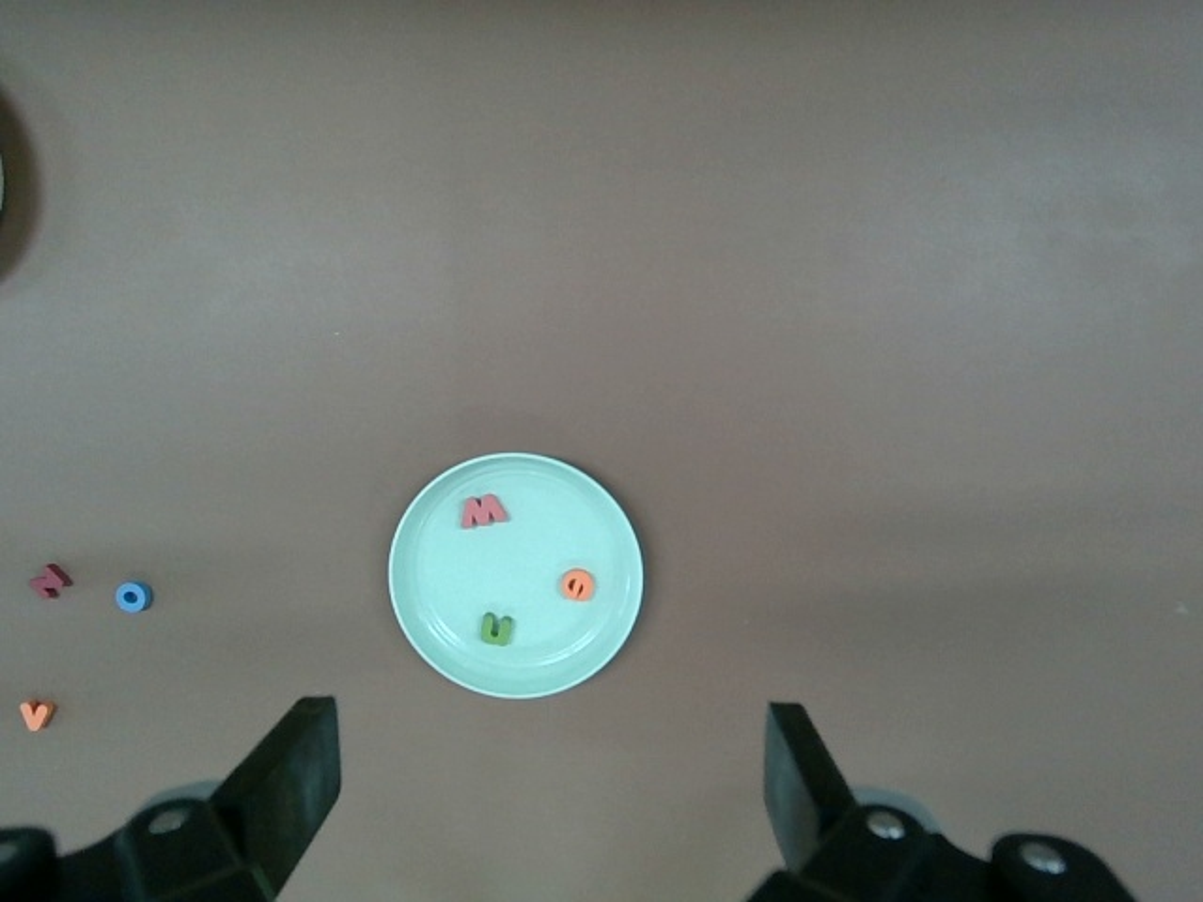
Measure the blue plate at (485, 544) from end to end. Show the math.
Physical size ~ 19.7 cm
Endpoints: (390, 575), (641, 575)
Size in pixels = 641 - 390 = 251 px
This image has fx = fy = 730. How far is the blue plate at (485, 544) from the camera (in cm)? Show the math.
Distance = focal length * physical size / size in pixels = 730 * 19.7 / 251 = 57.3 cm
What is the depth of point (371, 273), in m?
0.562
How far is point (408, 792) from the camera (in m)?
0.619
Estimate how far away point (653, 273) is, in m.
0.557
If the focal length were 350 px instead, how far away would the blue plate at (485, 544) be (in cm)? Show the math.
Distance = focal length * physical size / size in pixels = 350 * 19.7 / 251 = 27.5 cm
